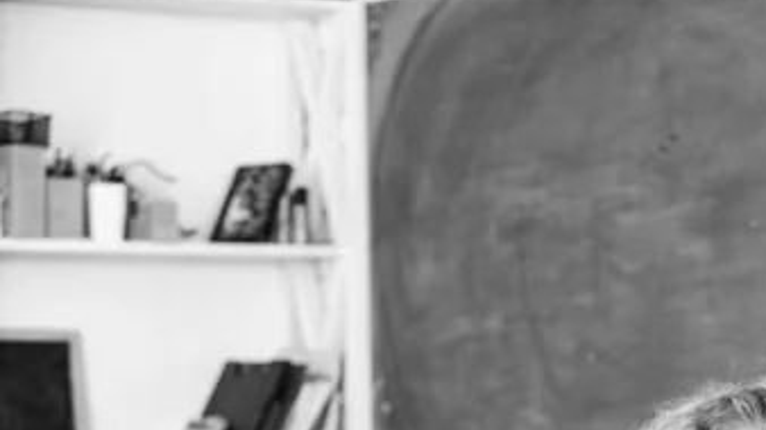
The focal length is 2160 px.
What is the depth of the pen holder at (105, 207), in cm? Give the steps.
Edges: (107, 181), (107, 242)
Actual size ≈ 13.4 cm
Apparent size = 242 - 181 = 61 px
Depth = focal length · actual size / apparent size = 2160 · 13.4 / 61 = 474.5 cm
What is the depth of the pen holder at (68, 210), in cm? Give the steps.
Edges: (66, 177), (65, 238)
Actual size ≈ 13.2 cm
Apparent size = √((66 - 65)² + (238 - 177)²) = 61 px
Depth = focal length · actual size / apparent size = 2160 · 13.2 / 61 = 467.4 cm
